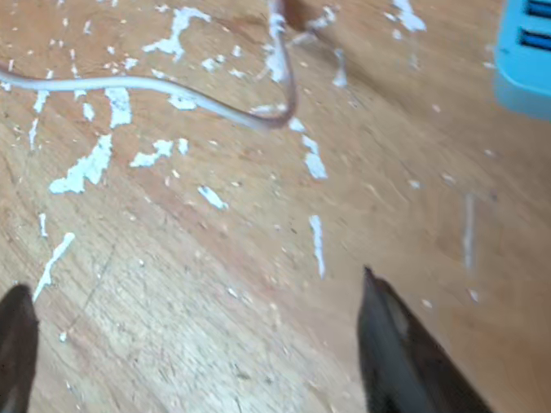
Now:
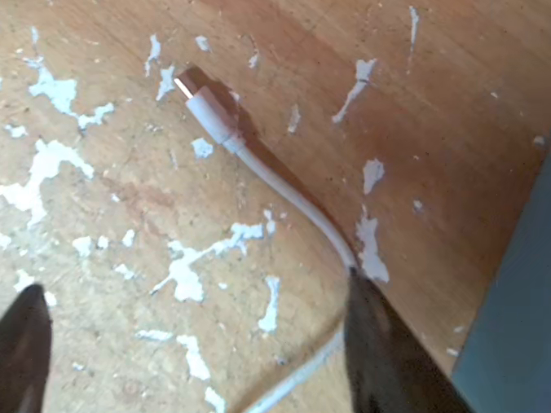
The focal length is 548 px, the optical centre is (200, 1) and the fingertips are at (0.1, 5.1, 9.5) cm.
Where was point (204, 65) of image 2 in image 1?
out of view
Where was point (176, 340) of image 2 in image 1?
[276, 108]
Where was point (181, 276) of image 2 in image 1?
[274, 65]
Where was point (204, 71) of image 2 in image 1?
out of view
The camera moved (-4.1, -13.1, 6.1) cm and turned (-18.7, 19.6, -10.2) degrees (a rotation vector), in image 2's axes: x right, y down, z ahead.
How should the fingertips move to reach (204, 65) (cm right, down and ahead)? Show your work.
In image 1: out of view, so can't triangulate
Estimated depth ≈ 17.3 cm
Right of the camera = (x - centre x) × depth / focal length = (204 - 200) × 17.3 / 548 = 0.1 cm
Down from the camera = (y - centre y) × depth / focal length = (65 - 1) × 17.3 / 548 = 2.0 cm
From the fingertips = (right, down, depth) - fingertips = (0.1, 2.0, 17.3) - (0.1, 5.1, 9.5) = (0.0, -3.1, 7.8) cm
Between the fingers? no
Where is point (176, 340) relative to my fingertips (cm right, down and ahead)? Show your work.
In image 1: (276, 108)
Lens distortion: small
Without the rotation = (276, 108) rotated by (18.7, -19.6, 10.2) degrees = (82, -78)
Shift in y = -78 - 340 = -418 px
Pixels from centre = -78 - 1 = -79 px
Depth = (focal length × move down - pixels from centre × move ahead) / shift = (548 × (-13.1) - (-79) × 6.1) / (-418) = (-7178.8 - (-481.9)) / (-418) = -6696.9 / (-418) = 16.0 cm
Right of the camera ≈ -0.7 cm
Down from the camera ≈ 9.3 cm
From the fingertips = (right, down, depth) - fingertips = (-0.7, 9.3, 16.0) - (0.1, 5.1, 9.5) = (-0.8, 4.2, 6.5) cm
Between the fingers? no
